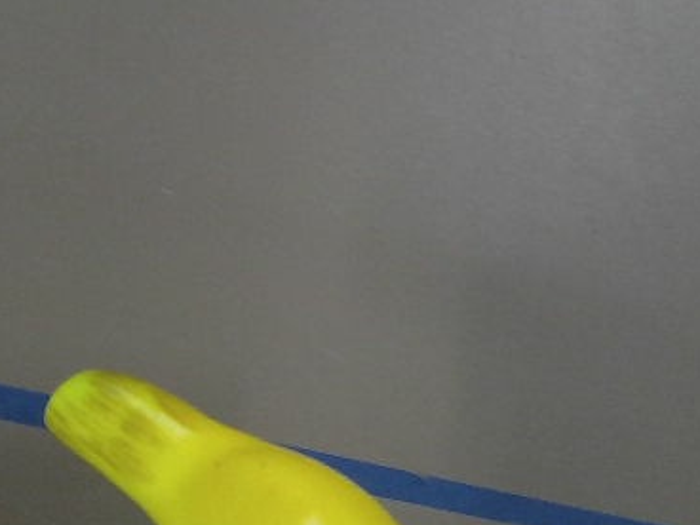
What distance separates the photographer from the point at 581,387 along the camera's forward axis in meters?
0.33

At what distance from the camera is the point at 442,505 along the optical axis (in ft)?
0.99

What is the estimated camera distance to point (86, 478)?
263 mm

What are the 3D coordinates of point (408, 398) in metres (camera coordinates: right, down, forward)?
(0.020, 0.047, 0.303)

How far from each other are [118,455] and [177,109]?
0.16 metres

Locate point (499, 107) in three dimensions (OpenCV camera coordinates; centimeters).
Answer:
(5.5, -5.7, 33.4)

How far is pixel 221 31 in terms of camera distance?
301mm

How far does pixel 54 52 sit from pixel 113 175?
1.72 inches

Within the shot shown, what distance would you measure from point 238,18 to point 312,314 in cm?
10.5

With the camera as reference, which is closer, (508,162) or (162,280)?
(162,280)

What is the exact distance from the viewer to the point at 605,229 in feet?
1.12

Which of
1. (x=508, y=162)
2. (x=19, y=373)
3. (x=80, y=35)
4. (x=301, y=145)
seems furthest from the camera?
(x=508, y=162)

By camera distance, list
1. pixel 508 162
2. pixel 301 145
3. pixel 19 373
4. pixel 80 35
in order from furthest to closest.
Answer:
1. pixel 508 162
2. pixel 301 145
3. pixel 80 35
4. pixel 19 373

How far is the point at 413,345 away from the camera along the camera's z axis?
30.7 centimetres

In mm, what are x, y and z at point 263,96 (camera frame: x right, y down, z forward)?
(-30, -57, 302)

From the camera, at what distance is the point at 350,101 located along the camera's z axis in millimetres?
313

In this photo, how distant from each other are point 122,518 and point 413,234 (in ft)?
0.45

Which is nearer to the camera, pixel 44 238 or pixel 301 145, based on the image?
pixel 44 238

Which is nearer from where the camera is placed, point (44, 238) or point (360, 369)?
point (44, 238)

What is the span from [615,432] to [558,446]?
0.96 inches

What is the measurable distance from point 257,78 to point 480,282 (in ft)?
0.35

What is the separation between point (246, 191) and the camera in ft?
0.97

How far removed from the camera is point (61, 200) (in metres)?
0.27
